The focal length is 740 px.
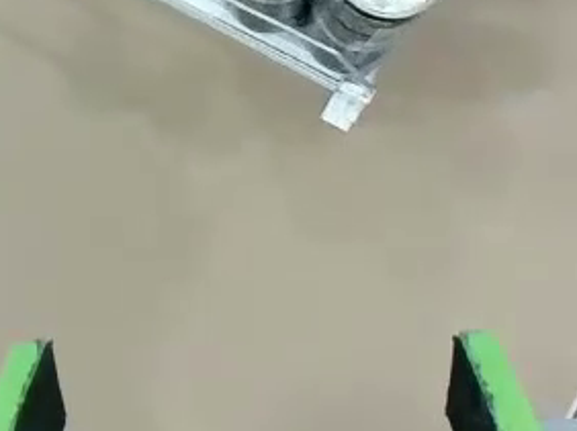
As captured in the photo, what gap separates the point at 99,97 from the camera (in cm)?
43.1

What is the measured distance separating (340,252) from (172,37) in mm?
166

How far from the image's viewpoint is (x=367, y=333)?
0.441 metres

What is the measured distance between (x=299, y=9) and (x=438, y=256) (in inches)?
6.76

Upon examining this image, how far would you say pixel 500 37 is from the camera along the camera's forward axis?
0.459 meters

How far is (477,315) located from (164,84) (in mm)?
239

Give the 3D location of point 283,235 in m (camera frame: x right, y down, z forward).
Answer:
(-0.003, 0.012, 0.439)

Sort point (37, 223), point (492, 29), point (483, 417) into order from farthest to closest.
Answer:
point (492, 29), point (37, 223), point (483, 417)

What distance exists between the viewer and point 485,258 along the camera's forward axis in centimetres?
45.0

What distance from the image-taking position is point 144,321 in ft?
1.405

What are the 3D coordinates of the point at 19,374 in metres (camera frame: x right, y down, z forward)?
(-0.049, 0.031, 0.130)

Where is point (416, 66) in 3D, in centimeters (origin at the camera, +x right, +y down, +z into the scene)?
(8.1, -9.3, 45.2)

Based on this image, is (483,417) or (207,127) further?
(207,127)

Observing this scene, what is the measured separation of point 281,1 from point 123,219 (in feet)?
0.521

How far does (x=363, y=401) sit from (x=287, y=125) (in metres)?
0.174

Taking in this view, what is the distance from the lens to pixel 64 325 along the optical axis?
423 mm

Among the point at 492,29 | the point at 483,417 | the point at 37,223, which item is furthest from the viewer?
the point at 492,29

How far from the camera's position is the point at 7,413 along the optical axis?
11.9 cm

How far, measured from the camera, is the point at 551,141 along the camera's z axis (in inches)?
18.05

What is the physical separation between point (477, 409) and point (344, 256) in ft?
1.024

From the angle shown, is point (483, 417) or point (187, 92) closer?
point (483, 417)

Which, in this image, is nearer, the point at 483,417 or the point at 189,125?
the point at 483,417

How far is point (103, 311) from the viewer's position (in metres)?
0.426
